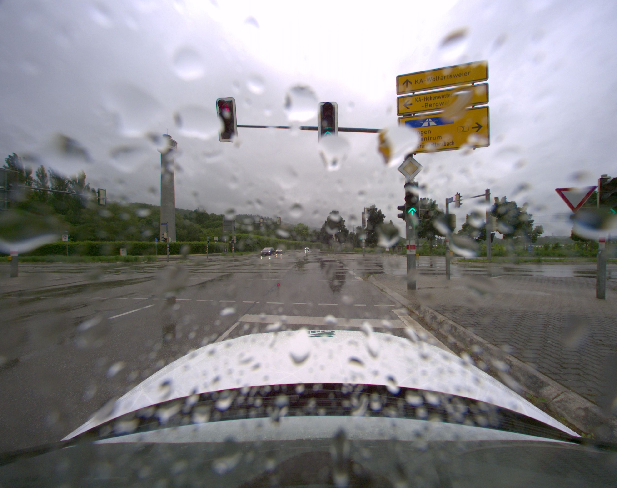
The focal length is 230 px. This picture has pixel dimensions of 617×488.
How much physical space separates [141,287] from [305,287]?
6483 mm

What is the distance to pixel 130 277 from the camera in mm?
12239

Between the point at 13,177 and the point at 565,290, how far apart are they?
86.3 ft

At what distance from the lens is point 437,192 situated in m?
7.47

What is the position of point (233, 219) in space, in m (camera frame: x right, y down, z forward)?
(-13.48, -3.92, 39.03)

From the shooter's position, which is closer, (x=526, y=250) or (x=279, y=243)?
(x=526, y=250)

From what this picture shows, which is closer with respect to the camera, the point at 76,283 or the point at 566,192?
the point at 566,192

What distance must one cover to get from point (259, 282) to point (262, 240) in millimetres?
48108

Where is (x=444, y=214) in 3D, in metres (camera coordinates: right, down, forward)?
(21.90, -4.66, 38.43)

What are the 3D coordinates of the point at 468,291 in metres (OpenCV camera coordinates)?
(4.78, 1.47, 7.10)

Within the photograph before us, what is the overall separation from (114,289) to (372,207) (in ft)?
139

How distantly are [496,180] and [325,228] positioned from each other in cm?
4655

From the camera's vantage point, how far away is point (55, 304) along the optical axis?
638cm

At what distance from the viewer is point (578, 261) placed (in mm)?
16165

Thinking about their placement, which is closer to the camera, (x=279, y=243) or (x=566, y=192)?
(x=566, y=192)

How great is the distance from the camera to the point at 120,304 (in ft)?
20.5

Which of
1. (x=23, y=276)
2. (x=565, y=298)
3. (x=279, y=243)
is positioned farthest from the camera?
(x=279, y=243)

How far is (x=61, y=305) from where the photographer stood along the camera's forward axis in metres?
6.37

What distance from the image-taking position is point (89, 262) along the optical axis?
26.3 meters

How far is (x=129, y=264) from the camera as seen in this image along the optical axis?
83.7 ft

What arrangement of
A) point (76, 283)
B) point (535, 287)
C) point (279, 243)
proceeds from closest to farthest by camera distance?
point (535, 287)
point (76, 283)
point (279, 243)

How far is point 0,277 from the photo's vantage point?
42.3 ft

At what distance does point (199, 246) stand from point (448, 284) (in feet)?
164
